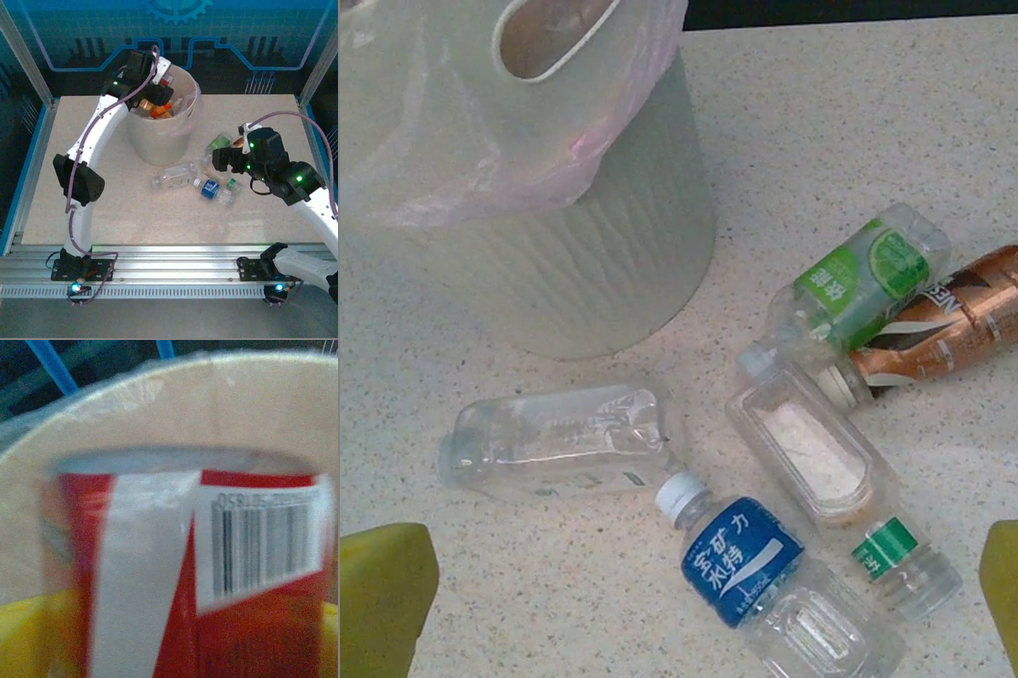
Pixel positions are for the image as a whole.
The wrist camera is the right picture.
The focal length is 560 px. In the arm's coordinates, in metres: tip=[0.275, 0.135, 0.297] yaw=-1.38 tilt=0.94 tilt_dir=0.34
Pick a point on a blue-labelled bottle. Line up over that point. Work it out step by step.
Blue-labelled bottle: pixel (740, 562)
Where the gripper would land: (795, 598)
Error right in the image ≈ -0.028 m
Error up in the image ≈ 0.018 m
Image right, in the arm's axes = (cos(yaw), sin(yaw)) = (cos(-1.38), sin(-1.38)) = (0.190, -0.982)
Image up, in the arm's axes = (-sin(yaw), cos(yaw)) = (0.982, 0.190)
Move = error right × image right + error up × image up = -0.028 × (0.190, -0.982) + 0.018 × (0.982, 0.190) = (0.012, 0.031) m
New position = tip + move = (0.275, 0.135) + (0.012, 0.031) = (0.287, 0.166) m
Distance to move = √(0.012² + 0.031²) = 0.033 m
Already lined up (within 0.02 m)? 0.033 ≥ 0.02, so no
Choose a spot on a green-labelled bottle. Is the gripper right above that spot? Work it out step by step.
Green-labelled bottle: pixel (866, 277)
Where the gripper would land: (795, 598)
Error right in the image ≈ 0.062 m
Error up in the image ≈ 0.191 m
Image right, in the arm's axes = (cos(yaw), sin(yaw)) = (cos(-1.38), sin(-1.38)) = (0.190, -0.982)
Image up, in the arm's axes = (-sin(yaw), cos(yaw)) = (0.982, 0.190)
Move = error right × image right + error up × image up = 0.062 × (0.190, -0.982) + 0.191 × (0.982, 0.190) = (0.199, -0.025) m
New position = tip + move = (0.275, 0.135) + (0.199, -0.025) = (0.474, 0.110) m
Distance to move = √(0.199² + (-0.025)²) = 0.201 m
Lined up (within 0.02 m)? 0.201 ≥ 0.02, so no
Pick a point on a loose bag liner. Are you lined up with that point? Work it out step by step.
Loose bag liner: pixel (528, 156)
Where the gripper would land: (795, 598)
Error right in the image ≈ -0.085 m
Error up in the image ≈ 0.164 m
Image right, in the arm's axes = (cos(yaw), sin(yaw)) = (cos(-1.38), sin(-1.38)) = (0.190, -0.982)
Image up, in the arm's axes = (-sin(yaw), cos(yaw)) = (0.982, 0.190)
Move = error right × image right + error up × image up = -0.085 × (0.190, -0.982) + 0.164 × (0.982, 0.190) = (0.145, 0.115) m
New position = tip + move = (0.275, 0.135) + (0.145, 0.115) = (0.420, 0.250) m
Distance to move = √(0.145² + 0.115²) = 0.185 m
Lined up (within 0.02 m)? 0.185 ≥ 0.02, so no
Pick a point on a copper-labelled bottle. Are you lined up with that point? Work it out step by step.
Copper-labelled bottle: pixel (970, 317)
Where the gripper would land: (795, 598)
Error right in the image ≈ 0.119 m
Error up in the image ≈ 0.154 m
Image right, in the arm's axes = (cos(yaw), sin(yaw)) = (cos(-1.38), sin(-1.38)) = (0.190, -0.982)
Image up, in the arm's axes = (-sin(yaw), cos(yaw)) = (0.982, 0.190)
Move = error right × image right + error up × image up = 0.119 × (0.190, -0.982) + 0.154 × (0.982, 0.190) = (0.174, -0.088) m
New position = tip + move = (0.275, 0.135) + (0.174, -0.088) = (0.449, 0.047) m
Distance to move = √(0.174² + (-0.088)²) = 0.195 m
Lined up (within 0.02 m)? 0.195 ≥ 0.02, so no
